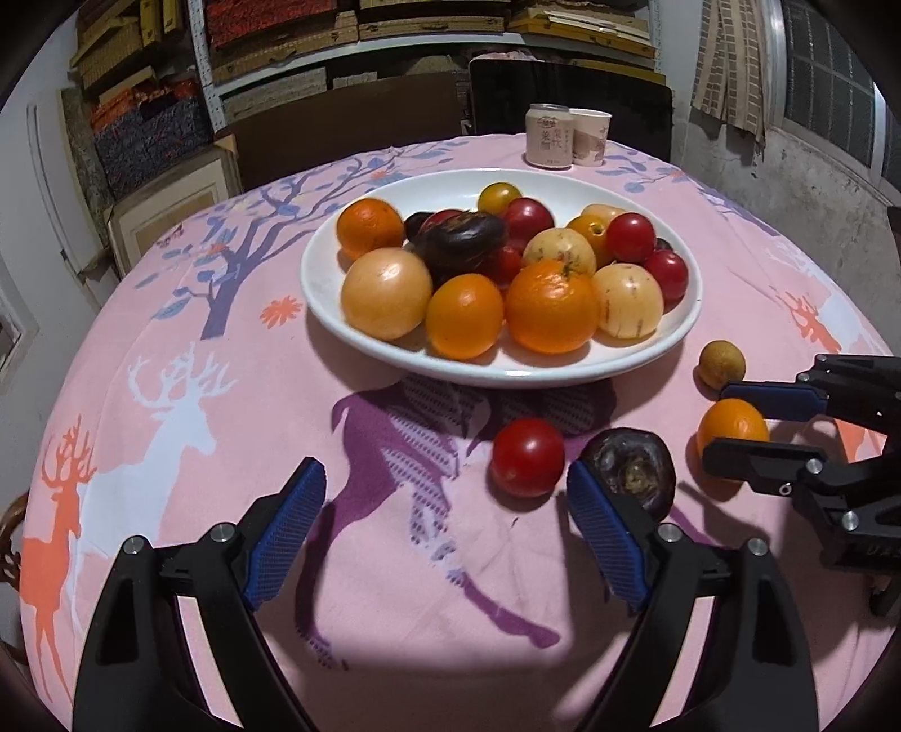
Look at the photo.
object width the red fruit near (527,456): 1.0 inches
distance from camera to the white plate: 4.7 inches
the red fruit near (527,456) depth: 4.4 inches
